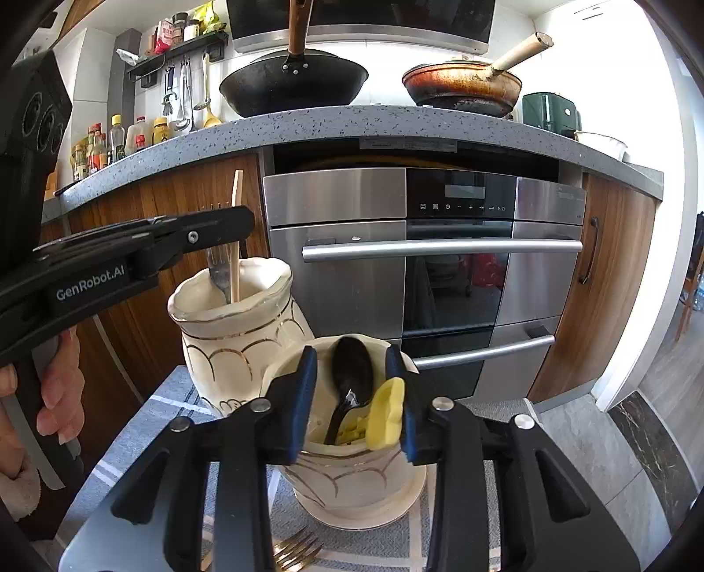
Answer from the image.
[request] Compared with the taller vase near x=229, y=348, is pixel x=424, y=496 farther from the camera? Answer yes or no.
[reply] yes
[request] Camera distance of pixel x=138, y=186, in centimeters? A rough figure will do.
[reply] Depth: 32 centimeters.
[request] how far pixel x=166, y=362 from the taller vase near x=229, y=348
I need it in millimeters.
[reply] About 493 millimeters, straight-line.
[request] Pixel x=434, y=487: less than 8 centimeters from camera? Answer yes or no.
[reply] no
